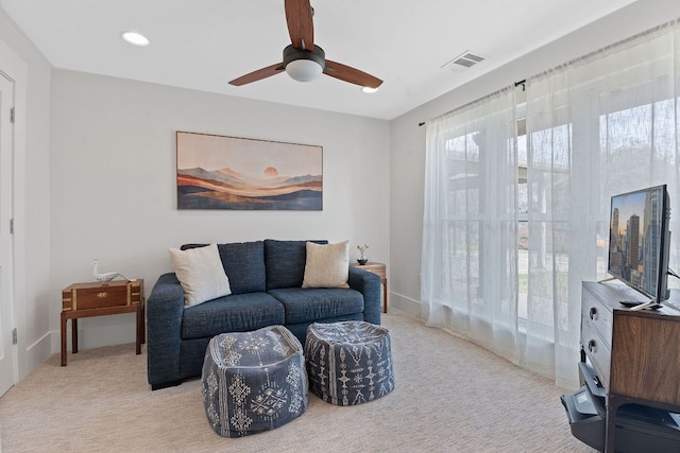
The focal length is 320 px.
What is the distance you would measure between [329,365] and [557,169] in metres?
2.11

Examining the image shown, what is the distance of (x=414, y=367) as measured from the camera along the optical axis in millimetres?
2510

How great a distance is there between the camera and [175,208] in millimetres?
3238

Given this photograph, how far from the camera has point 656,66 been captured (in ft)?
6.01

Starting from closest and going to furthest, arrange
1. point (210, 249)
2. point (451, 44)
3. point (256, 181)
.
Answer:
point (451, 44)
point (210, 249)
point (256, 181)

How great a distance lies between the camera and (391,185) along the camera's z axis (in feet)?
14.2

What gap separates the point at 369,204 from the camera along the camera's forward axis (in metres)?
4.25

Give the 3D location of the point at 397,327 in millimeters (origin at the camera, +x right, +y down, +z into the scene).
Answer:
(626, 1091, 3441)

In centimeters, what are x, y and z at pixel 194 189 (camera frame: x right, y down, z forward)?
(-150, -38, 329)

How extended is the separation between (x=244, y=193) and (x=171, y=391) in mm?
2000

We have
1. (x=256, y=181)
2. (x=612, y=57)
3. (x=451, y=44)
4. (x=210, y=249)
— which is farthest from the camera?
(x=256, y=181)

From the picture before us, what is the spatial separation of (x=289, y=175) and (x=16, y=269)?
2430 millimetres

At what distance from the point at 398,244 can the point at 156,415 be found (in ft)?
10.1

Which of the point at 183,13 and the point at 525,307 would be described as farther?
the point at 525,307

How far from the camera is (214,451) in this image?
63.1 inches

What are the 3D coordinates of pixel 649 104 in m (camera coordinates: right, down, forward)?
(1.80, -0.71, 1.85)

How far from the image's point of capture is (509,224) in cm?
268

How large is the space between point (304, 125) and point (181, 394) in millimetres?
2958

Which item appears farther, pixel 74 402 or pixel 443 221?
pixel 443 221

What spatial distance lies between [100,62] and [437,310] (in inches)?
155

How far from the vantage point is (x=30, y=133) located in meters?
2.51

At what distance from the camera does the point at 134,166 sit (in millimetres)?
3088

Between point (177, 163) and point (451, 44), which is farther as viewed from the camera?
point (177, 163)
